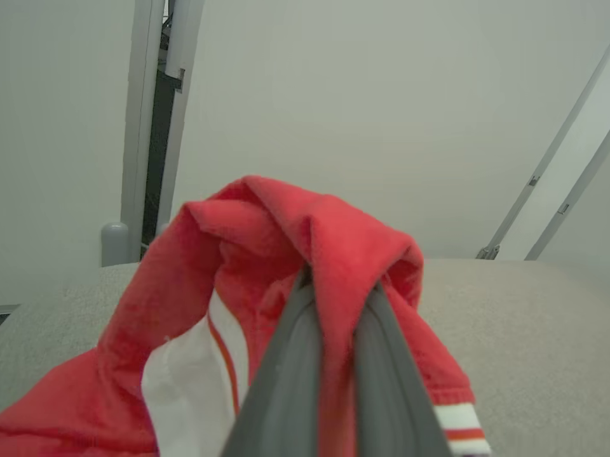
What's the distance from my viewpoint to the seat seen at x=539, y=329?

353 mm

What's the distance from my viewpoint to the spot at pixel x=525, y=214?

999 mm

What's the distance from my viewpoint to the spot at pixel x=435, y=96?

629 mm

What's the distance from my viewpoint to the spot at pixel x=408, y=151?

687 mm

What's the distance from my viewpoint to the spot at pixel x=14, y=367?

212 mm

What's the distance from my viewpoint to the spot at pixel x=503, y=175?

880 mm

